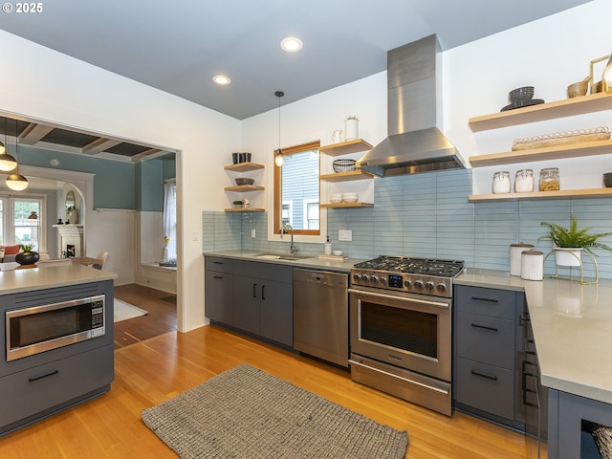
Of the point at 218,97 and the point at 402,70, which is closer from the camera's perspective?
the point at 402,70

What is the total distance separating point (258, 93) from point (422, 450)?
354 centimetres

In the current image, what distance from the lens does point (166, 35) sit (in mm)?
2303

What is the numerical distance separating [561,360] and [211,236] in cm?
365

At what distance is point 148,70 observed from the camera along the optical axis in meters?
2.83

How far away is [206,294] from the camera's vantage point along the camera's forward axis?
3715 mm

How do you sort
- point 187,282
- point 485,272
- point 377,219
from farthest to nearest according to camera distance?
point 187,282 > point 377,219 > point 485,272

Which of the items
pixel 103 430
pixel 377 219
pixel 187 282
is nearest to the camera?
pixel 103 430

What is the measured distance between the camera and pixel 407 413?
79.4 inches

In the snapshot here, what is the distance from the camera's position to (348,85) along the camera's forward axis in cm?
313

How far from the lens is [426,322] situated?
6.72 feet

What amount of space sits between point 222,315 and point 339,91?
116 inches

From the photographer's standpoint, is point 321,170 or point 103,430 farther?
point 321,170

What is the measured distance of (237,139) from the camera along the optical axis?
4.18m

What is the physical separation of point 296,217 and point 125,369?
2.33m

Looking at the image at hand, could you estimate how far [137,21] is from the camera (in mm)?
2139

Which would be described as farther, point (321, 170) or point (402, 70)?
point (321, 170)

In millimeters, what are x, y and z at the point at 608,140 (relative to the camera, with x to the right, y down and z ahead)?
(1826, -539, 1729)

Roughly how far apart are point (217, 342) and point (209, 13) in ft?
9.99

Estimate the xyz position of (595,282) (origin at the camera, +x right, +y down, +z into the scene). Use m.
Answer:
(1.86, 0.34, 1.85)

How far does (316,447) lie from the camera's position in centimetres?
171

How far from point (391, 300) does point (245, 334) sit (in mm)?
1984

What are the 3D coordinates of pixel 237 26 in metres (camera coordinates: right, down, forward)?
(-0.53, -1.56, 2.20)
